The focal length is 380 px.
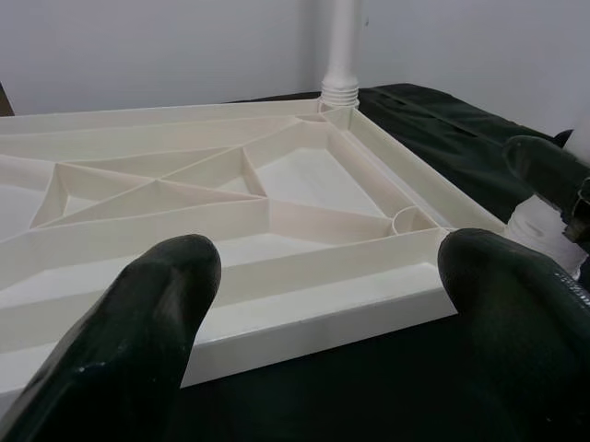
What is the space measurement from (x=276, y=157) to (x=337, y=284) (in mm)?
195

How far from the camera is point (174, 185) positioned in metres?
0.303

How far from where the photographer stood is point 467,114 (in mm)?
570

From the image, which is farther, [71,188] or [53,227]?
[71,188]

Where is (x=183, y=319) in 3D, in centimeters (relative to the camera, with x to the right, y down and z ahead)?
(-2.4, 2.0, 7.7)

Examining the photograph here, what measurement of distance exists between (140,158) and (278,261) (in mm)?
181

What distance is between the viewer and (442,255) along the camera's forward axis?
0.334 ft

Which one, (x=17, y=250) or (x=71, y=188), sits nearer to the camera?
(x=17, y=250)

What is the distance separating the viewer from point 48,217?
0.285 m

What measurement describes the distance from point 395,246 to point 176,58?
0.399m

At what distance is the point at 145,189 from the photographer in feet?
0.959

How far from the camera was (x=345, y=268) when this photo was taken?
0.260m

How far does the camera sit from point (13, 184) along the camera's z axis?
1.055 feet

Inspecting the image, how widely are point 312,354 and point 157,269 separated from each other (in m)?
0.175

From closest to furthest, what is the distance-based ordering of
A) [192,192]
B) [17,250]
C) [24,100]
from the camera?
[17,250], [192,192], [24,100]

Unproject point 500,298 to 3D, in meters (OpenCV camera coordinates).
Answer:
(0.040, 0.016, 0.077)

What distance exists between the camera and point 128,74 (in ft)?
1.577

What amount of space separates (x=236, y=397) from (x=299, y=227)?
0.459ft

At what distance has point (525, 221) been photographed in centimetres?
25.4

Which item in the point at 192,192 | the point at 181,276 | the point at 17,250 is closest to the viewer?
the point at 181,276

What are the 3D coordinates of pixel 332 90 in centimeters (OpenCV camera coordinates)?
(3.7, -16.1, 47.0)

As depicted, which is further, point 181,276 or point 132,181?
point 132,181

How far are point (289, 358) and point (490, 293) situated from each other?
0.547 ft
